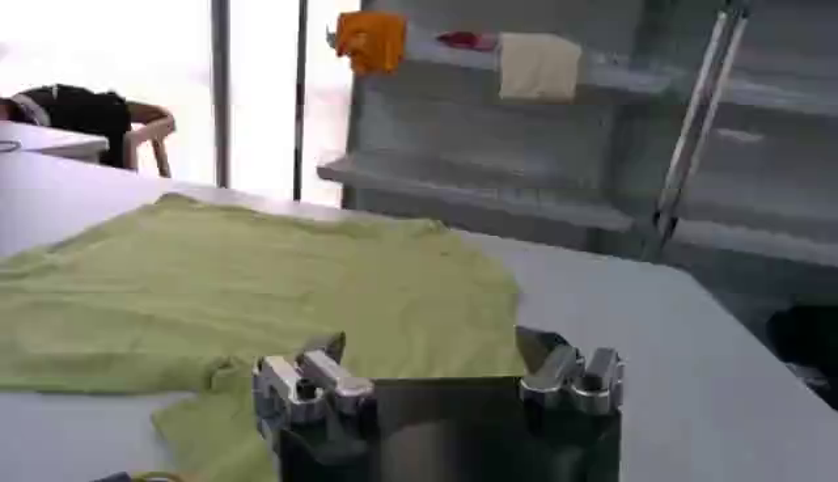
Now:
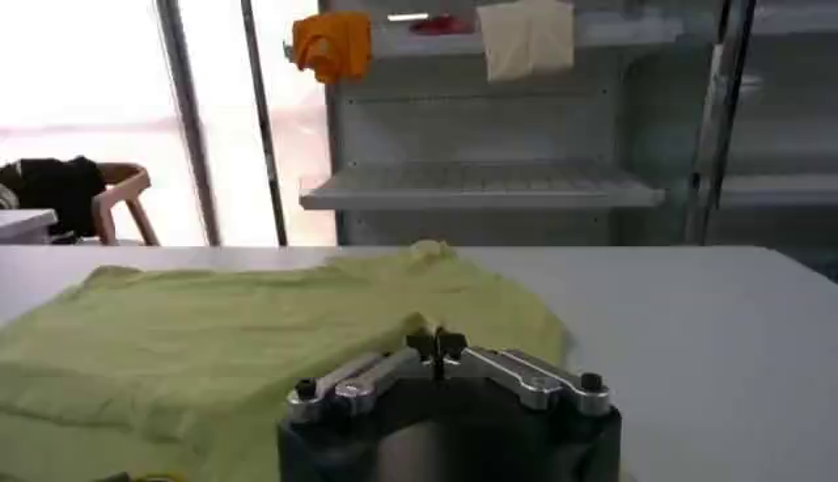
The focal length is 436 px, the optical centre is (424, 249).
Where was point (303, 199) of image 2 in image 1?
[319, 169]
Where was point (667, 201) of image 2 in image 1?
[632, 228]
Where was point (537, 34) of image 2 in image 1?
[548, 66]
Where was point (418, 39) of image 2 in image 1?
[444, 50]
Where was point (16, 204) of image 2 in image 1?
[48, 124]
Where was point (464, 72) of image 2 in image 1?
[479, 85]
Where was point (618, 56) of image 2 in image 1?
[617, 96]
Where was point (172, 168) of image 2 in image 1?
[196, 118]
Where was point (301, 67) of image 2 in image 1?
[340, 54]
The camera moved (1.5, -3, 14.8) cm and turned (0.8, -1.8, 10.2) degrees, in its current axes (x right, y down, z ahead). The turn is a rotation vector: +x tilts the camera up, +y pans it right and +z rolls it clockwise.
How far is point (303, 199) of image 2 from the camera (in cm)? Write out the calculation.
Match in image 1: (319, 169)
Lens distortion: small
Corrected for the turn = (319, 169) rotated by (-0.8, 1.8, -10.2) degrees = (322, 194)
Disparity in x = 322 - 303 = 19 px
Pixels from centre = 322 - 424 = -102 px
Depth = (focal length * move right - pixels from centre * move ahead) / disparity = (436 * 1.5 - (-102) * 14.8) / 19 = (654 - (-1509.6)) / 19 = 2163.6 / 19 = 113.9 cm
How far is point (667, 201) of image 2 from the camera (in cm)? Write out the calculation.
Match in image 1: (632, 228)
Lens distortion: small
Corrected for the turn = (632, 228) rotated by (-0.8, 1.8, -10.2) degrees = (642, 196)
Disparity in x = 642 - 667 = -25 px
Pixels from centre = 642 - 424 = 218 px
Depth = (focal length * move right - pixels from centre * move ahead) / disparity = (436 * 1.5 - 218 * 14.8) / (-25) = (654 - 3226.4) / (-25) = -2572.4 / (-25) = 102.9 cm
